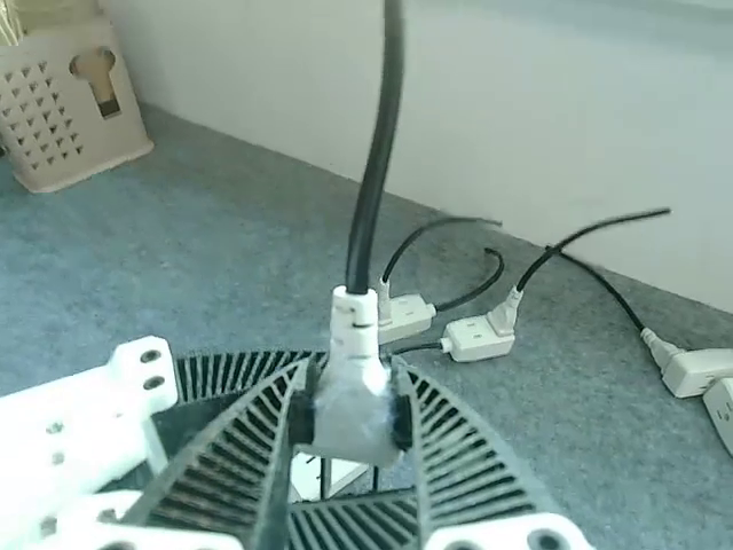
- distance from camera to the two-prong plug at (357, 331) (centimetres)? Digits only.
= 11.7
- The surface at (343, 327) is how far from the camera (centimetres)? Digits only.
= 11.8
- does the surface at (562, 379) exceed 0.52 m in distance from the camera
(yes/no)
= No
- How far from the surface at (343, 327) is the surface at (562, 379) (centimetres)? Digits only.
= 30.5
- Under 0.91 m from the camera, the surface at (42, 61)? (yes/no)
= Yes
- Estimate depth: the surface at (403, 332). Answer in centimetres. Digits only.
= 40.4
